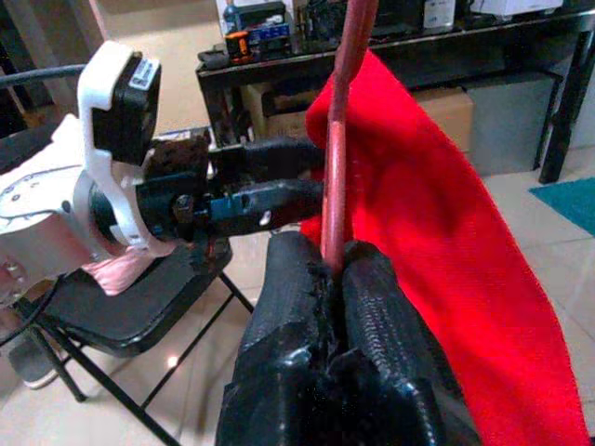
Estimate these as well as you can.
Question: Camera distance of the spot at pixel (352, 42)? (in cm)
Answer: Approx. 8.0 centimetres.

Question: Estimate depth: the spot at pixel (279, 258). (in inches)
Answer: Approx. 3.2 inches.

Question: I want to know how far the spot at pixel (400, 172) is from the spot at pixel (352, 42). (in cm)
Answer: Approx. 7.2 centimetres.

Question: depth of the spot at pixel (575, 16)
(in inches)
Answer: Approx. 44.1 inches.

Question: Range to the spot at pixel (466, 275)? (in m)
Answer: Approx. 0.134 metres.

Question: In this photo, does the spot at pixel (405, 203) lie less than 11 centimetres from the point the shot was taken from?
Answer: No.

